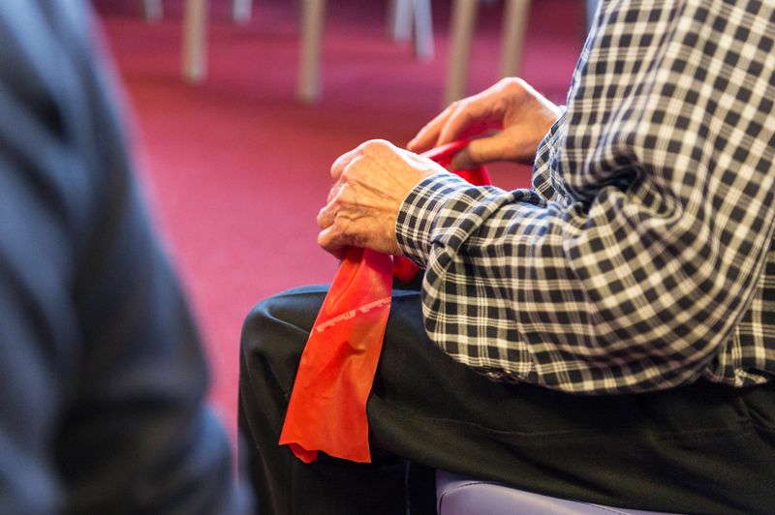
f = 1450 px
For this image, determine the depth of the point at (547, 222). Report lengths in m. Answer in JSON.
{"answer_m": 1.23}
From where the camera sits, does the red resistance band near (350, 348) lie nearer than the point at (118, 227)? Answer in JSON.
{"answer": false}
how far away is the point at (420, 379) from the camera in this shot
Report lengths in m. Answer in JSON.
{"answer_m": 1.33}
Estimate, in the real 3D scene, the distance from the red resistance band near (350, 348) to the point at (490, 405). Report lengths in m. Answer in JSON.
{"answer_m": 0.15}
